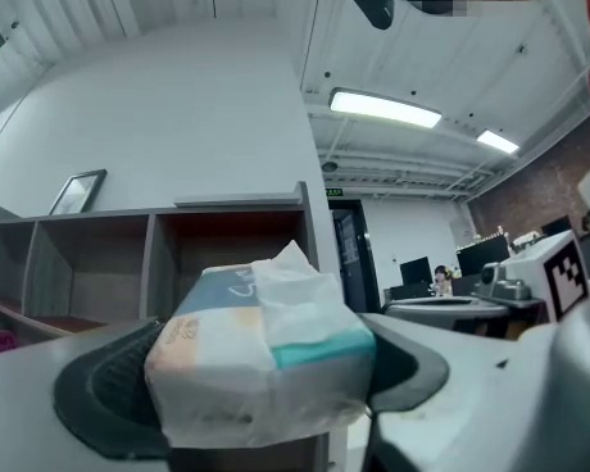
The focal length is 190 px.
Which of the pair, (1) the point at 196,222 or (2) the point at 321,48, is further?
(2) the point at 321,48

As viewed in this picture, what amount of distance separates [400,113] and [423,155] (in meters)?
1.679

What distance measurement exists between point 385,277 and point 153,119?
11.774 ft

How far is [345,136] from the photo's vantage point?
221.4cm

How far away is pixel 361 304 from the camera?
129.86 inches

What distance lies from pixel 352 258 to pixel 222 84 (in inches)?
134.72

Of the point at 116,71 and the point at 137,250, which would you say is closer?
the point at 137,250

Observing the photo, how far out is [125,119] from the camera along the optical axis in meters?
0.441

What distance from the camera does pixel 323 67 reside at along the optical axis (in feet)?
4.437

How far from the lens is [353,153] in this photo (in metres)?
2.393

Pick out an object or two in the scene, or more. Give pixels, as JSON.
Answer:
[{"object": "pack", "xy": [261, 357]}]

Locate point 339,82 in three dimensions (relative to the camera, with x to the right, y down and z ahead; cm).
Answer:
(47.4, -142.1, 152.0)

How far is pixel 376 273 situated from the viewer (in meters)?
3.222

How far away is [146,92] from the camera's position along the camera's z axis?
49.2 cm

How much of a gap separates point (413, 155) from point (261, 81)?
293.7 cm

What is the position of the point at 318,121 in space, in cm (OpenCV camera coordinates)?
(29.3, -123.3, 190.6)

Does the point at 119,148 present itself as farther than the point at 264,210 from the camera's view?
Yes

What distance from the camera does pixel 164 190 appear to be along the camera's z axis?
40.3 cm
